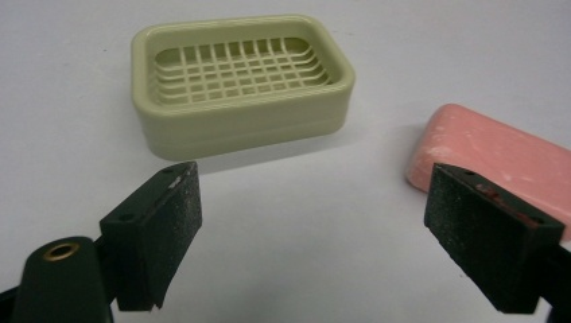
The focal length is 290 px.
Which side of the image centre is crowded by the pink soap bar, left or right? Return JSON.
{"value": "right"}
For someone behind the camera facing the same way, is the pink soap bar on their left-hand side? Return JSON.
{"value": "no"}
